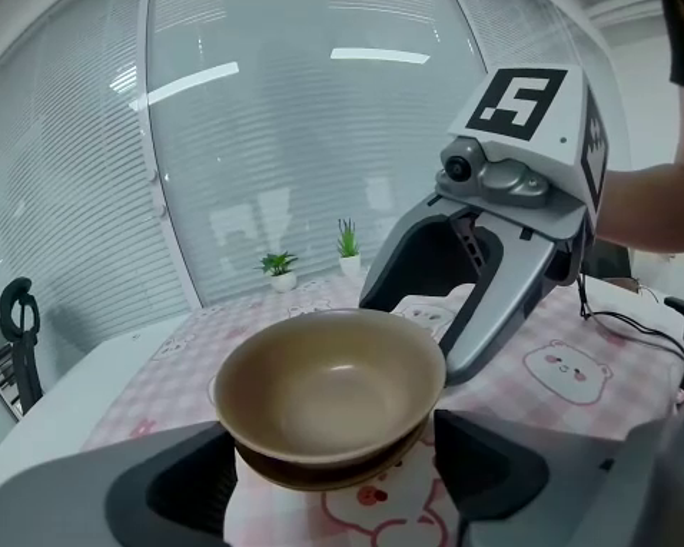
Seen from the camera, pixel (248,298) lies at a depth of 52.3 cm.
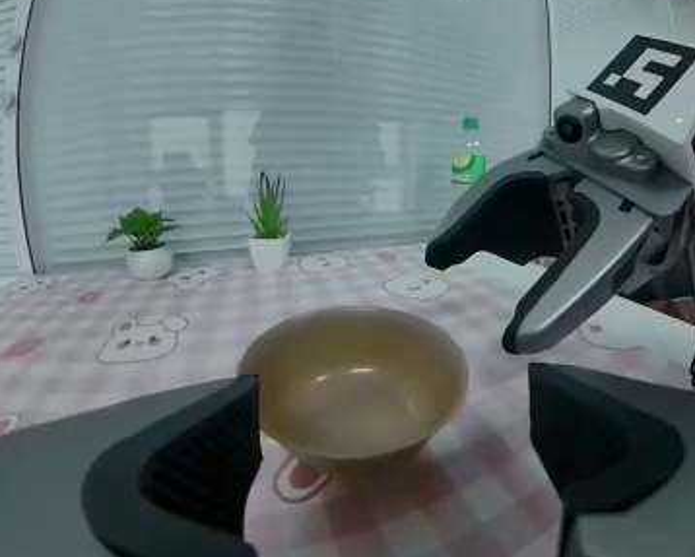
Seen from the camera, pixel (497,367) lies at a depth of 21.1 cm.
